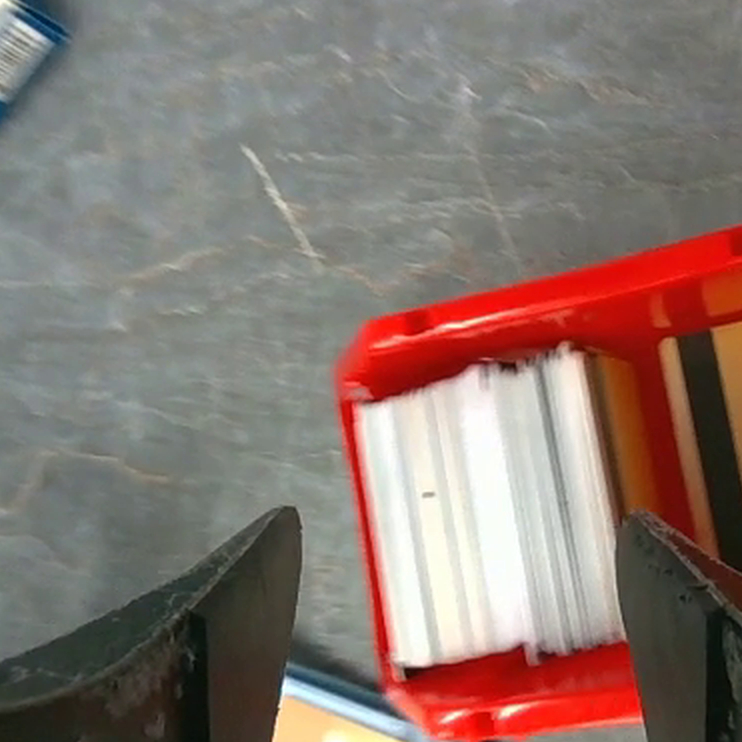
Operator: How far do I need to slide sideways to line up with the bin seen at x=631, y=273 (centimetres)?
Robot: 4.6 centimeters to the right
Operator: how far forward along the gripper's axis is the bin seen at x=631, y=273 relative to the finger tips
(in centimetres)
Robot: 8.1 centimeters
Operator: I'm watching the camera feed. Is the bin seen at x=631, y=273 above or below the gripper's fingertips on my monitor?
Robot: above
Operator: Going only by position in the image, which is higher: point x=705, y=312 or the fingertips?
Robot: point x=705, y=312
